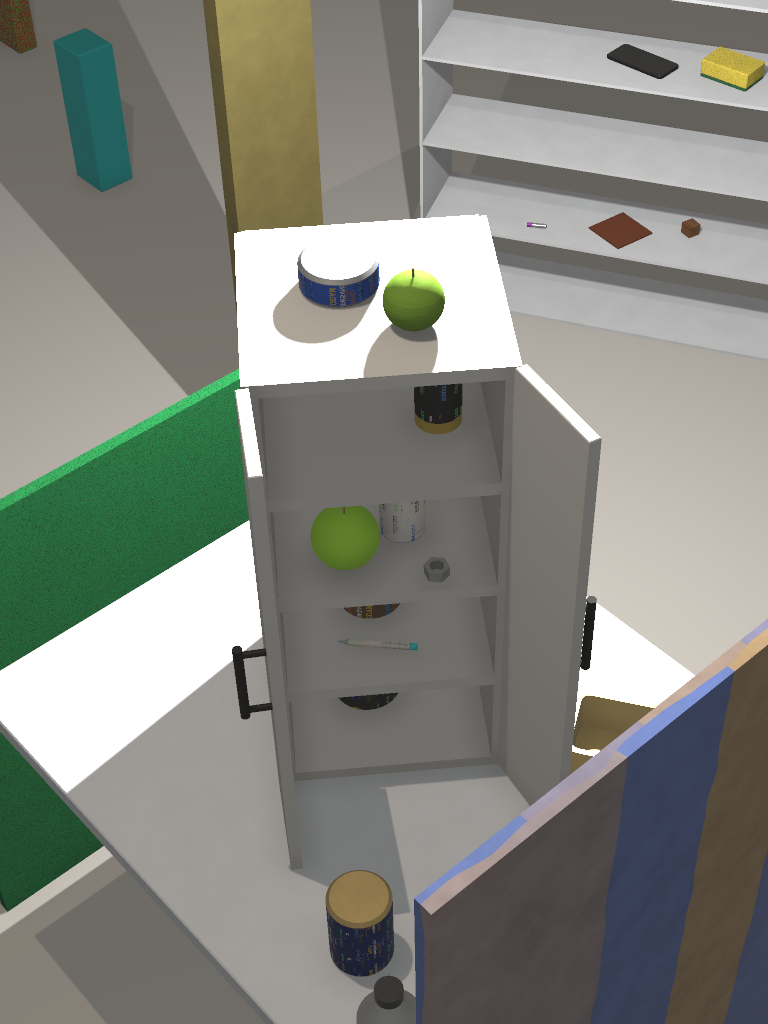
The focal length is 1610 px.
Estimate the can located at (360, 922)'s real width, not how big it looks in the image. Use centimeters. Reply in plain English. Roughly 7 centimetres.
What's the physical length of the can located at (360, 922), in centimeters? Reply in plain English. close to 13 centimetres
Along the viewing direction, how far away is the can located at (360, 922), in centimeters? Reply in plain English. Roughly 175 centimetres from the viewpoint.
